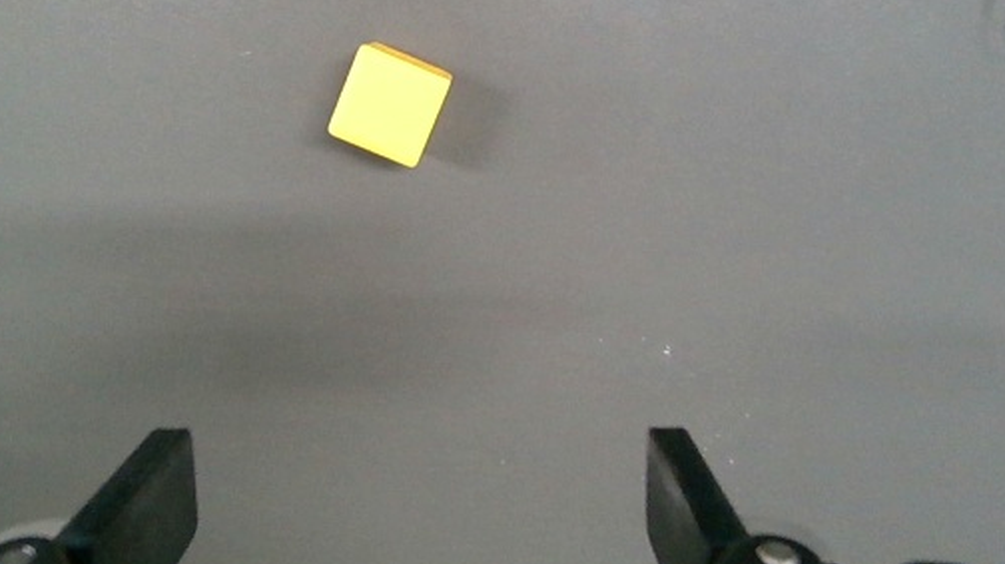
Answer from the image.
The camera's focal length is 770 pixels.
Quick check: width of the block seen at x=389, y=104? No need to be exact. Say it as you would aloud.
five centimetres
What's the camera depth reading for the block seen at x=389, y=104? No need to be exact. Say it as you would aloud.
forty centimetres
